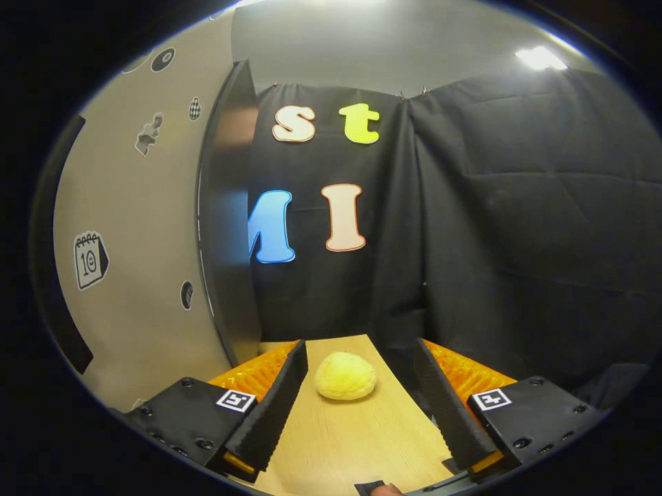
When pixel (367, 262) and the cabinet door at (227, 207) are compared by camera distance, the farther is pixel (367, 262).
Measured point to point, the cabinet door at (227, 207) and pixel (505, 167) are 0.86 m apart.
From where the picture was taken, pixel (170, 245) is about 0.22 m away.
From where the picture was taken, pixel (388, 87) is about 0.86 m away.
